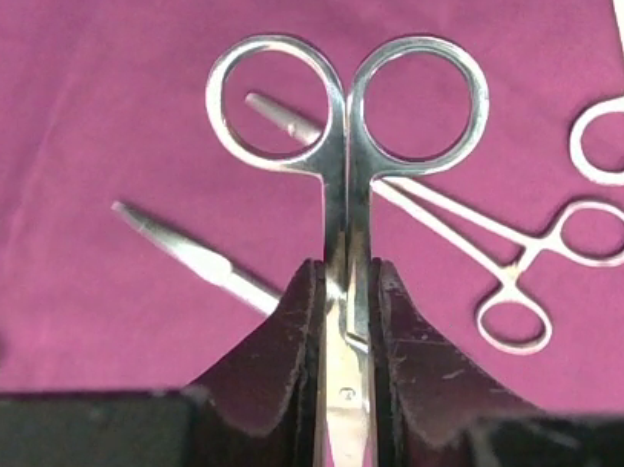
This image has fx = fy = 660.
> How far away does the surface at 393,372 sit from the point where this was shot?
0.085 m.
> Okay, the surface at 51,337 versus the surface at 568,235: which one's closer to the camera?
The surface at 568,235.
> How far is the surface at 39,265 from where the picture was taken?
0.282 m.
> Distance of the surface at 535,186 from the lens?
0.219 m.
